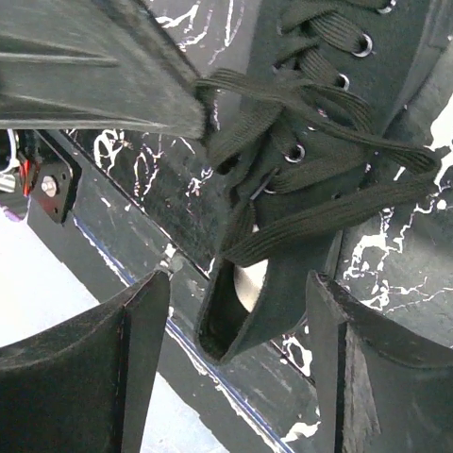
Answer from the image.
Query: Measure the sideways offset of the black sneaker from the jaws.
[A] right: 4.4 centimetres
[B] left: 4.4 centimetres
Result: A
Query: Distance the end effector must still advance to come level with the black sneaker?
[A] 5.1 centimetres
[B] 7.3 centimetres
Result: B
